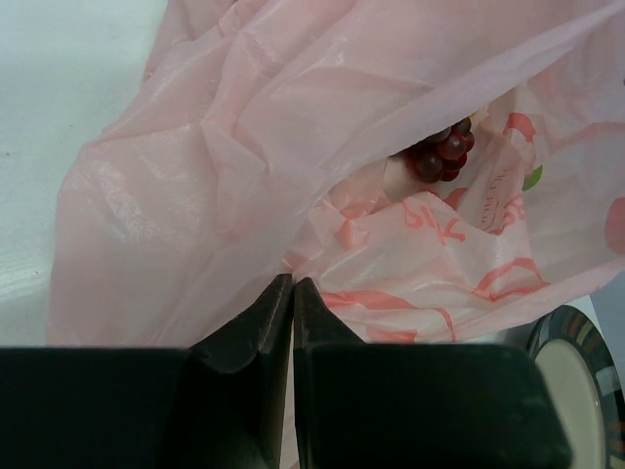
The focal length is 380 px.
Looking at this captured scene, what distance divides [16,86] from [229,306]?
0.128 m

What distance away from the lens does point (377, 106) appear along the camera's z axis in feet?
0.535

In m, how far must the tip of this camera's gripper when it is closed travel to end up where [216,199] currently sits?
0.050

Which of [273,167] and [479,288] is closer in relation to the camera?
[273,167]

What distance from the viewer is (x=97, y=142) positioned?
14.7 centimetres

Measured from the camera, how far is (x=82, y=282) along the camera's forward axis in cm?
14.5

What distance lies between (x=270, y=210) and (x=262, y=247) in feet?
0.050

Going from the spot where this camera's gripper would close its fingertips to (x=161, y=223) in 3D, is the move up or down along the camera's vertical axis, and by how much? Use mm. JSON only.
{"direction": "up", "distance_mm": 24}

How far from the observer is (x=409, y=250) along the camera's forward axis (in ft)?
0.583

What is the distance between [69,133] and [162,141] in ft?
0.146

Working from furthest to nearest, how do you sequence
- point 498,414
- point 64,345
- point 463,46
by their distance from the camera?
point 463,46
point 64,345
point 498,414

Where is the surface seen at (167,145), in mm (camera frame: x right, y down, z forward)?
(-59, -40, 158)

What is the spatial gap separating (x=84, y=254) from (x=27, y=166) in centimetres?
4.6

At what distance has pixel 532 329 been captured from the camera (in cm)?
34.9

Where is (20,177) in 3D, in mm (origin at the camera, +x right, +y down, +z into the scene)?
(-115, -25, 150)

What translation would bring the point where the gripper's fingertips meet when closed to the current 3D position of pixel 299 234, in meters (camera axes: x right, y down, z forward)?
(0.002, -0.019, 0.003)

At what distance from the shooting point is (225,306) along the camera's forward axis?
5.72 inches

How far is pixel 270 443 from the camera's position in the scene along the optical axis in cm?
7.4

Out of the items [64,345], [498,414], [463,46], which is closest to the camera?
[498,414]

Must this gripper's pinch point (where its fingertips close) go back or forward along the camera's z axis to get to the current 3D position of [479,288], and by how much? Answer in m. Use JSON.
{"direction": "forward", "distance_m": 0.038}

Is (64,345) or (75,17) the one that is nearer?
(64,345)

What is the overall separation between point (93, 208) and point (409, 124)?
12.7cm

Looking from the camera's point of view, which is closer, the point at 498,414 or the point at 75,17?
the point at 498,414

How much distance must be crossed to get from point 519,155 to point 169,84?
0.218 meters

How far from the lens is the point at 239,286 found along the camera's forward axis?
146 millimetres

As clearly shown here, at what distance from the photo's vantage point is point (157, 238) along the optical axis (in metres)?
0.153

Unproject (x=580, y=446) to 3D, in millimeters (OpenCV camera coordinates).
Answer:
(260, 197, 361)
